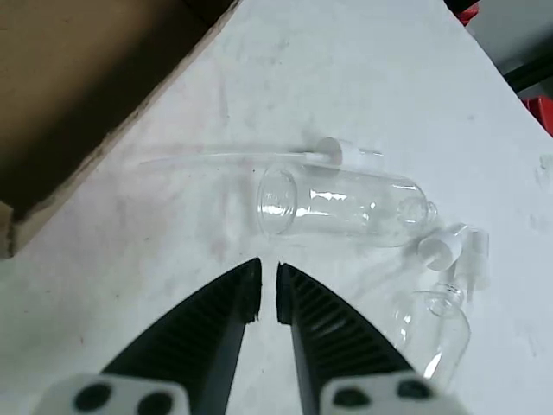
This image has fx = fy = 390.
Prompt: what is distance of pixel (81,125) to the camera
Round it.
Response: It's about 6 inches away.

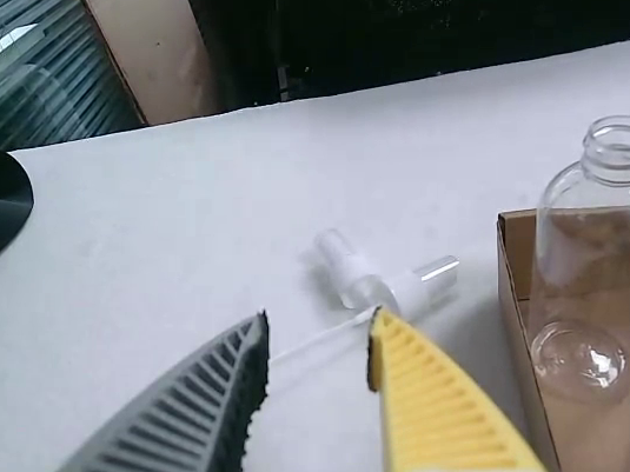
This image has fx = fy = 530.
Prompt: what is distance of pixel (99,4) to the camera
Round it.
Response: It's about 42 inches away.

